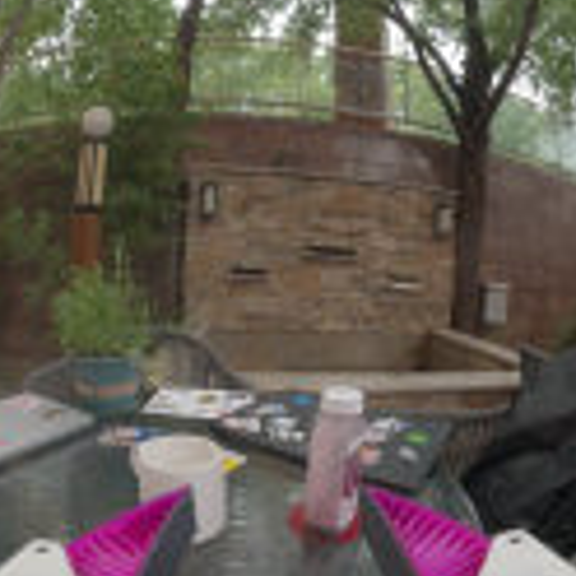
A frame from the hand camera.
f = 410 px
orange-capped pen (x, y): No orange-capped pen in view.
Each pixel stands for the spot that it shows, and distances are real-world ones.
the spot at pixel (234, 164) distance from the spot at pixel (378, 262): 1.57 m.
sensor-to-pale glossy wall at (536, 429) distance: Not in frame.
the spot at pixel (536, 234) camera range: 3.79 m.
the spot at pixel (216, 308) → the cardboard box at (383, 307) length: Can't see any cardboard box.
